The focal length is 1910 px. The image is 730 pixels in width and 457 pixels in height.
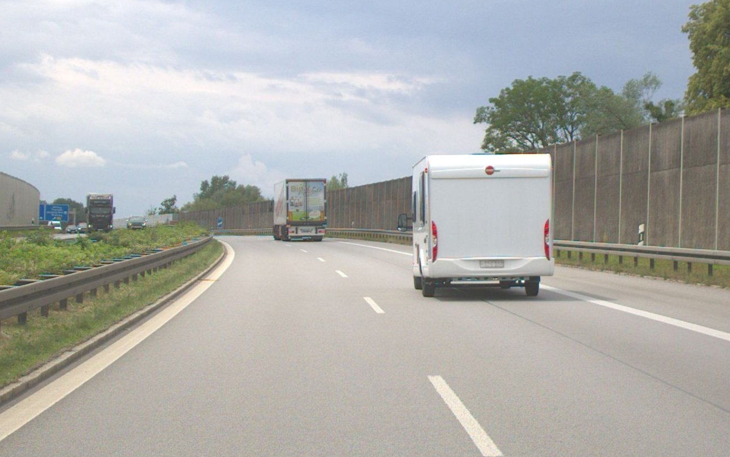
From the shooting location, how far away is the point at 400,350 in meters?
21.5

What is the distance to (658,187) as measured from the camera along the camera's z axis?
58644mm

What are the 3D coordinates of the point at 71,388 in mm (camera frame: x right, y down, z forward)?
(-2629, 1422, 17060)

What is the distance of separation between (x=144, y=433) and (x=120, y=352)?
8.03m

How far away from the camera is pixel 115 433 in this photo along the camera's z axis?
44.2 feet

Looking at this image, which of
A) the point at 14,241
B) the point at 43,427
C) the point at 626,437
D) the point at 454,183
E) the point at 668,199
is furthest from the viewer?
the point at 668,199

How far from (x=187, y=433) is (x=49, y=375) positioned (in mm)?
4369

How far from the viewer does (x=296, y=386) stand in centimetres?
1725

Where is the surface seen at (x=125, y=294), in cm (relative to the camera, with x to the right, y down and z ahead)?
(-389, 106, 3105)

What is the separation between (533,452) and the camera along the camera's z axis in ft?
40.4

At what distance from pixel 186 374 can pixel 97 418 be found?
4042 mm

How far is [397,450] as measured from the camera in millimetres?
12496

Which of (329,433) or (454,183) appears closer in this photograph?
(329,433)

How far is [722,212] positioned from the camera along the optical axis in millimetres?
50844

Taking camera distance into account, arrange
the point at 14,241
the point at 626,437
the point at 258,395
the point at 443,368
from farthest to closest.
the point at 14,241 → the point at 443,368 → the point at 258,395 → the point at 626,437

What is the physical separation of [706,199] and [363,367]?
113ft

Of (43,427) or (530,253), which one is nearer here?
(43,427)

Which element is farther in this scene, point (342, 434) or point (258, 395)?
point (258, 395)

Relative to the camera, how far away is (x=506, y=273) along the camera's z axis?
3327cm

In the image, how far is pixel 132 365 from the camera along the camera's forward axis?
64.0ft

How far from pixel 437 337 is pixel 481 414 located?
29.7ft

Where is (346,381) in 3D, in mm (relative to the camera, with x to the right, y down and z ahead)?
(-173, 1405, 17597)

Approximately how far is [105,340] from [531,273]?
40.5 feet
